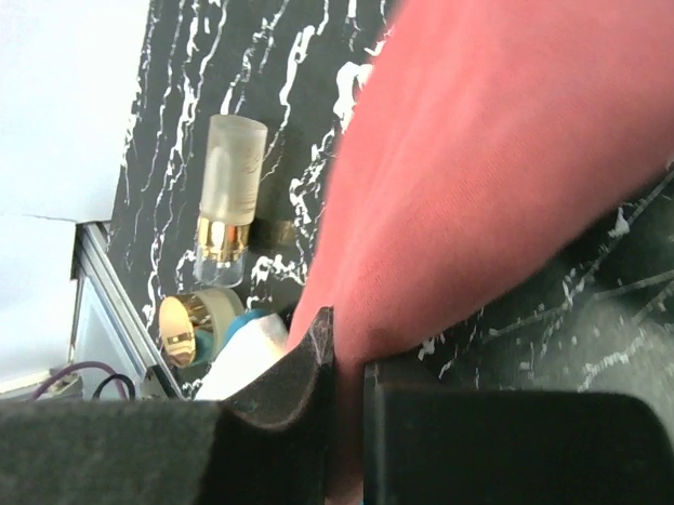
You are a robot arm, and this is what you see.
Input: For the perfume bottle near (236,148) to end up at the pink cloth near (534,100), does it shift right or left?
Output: Right.
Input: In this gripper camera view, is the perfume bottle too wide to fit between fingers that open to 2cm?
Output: Yes.
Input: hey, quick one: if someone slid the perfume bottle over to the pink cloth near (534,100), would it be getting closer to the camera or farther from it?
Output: Closer.
